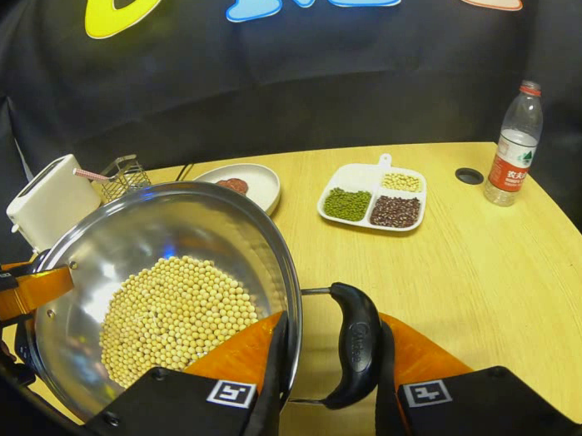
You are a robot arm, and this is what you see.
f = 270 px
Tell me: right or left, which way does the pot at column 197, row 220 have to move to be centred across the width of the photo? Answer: Right
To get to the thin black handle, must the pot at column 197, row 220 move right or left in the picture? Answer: Right
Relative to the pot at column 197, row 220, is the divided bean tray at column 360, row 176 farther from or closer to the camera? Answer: Farther
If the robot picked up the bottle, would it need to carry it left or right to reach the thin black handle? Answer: Left
